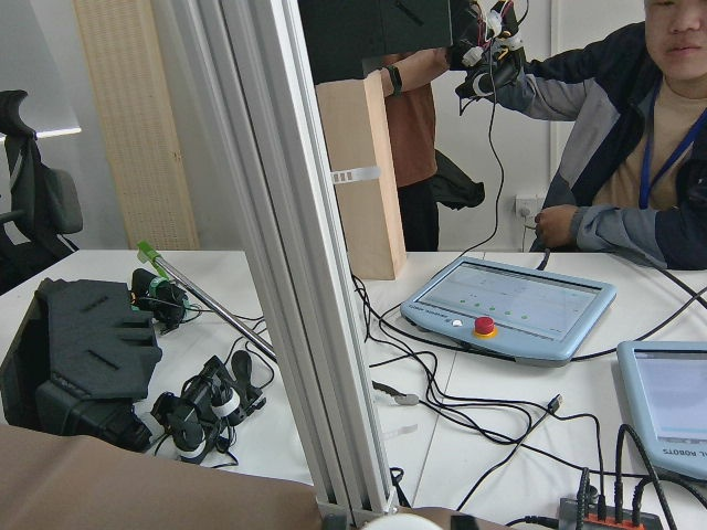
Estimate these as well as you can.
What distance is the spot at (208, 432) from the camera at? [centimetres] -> 67.7cm
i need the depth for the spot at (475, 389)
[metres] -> 0.724m
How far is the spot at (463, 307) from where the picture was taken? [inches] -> 33.7in
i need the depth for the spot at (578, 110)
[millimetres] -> 1226mm
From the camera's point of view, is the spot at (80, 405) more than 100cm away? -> No
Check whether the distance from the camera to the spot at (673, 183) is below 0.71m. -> No
